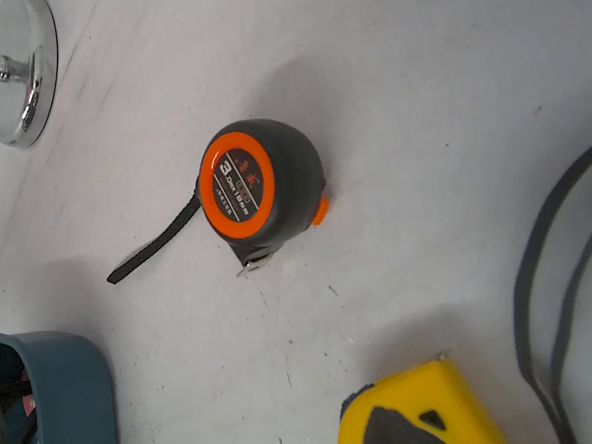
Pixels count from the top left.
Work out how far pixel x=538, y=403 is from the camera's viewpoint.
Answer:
~0.164 metres
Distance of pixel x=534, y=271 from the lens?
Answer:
~0.162 metres
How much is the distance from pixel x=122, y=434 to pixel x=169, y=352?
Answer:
~0.090 metres
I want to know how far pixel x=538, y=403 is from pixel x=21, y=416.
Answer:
~0.312 metres
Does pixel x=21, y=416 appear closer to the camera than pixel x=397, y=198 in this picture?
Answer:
No
